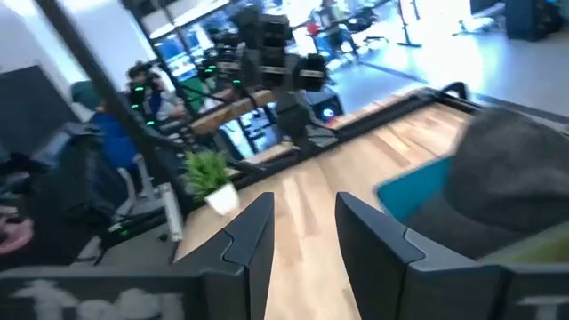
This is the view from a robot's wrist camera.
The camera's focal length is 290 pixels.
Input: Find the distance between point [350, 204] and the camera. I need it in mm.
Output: around 92 millimetres
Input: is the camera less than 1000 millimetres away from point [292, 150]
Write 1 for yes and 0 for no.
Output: 1
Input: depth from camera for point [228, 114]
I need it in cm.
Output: around 175.9 centimetres
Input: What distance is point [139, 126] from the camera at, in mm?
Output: around 682 millimetres
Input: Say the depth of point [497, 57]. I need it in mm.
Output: around 3011 millimetres
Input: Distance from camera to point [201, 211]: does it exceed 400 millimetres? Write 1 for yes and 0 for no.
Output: 1
